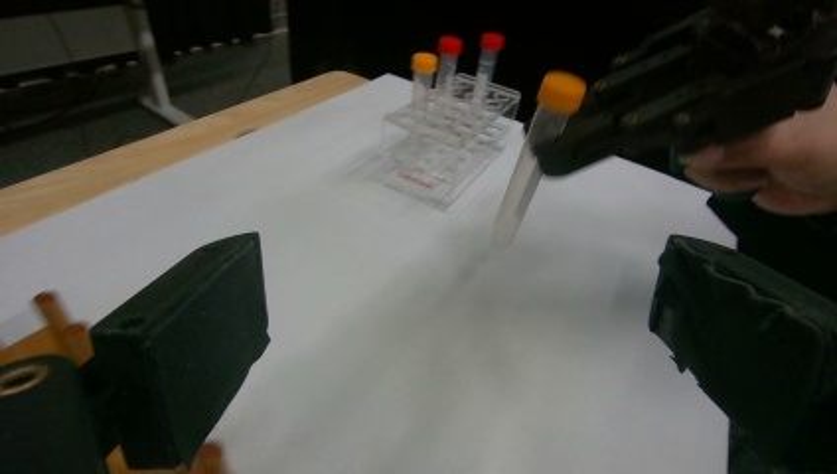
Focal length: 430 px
Suppose a depth sensor's output is colored so far things are bright and near things are dark. Which of the orange cap located at [561, 91] or the red cap located at [449, 42] shows up brighter?
the red cap
Rebuilding this photo as paper cutout layers, should the orange cap located at [561, 91] be placed behind the red cap located at [449, 42]?
no
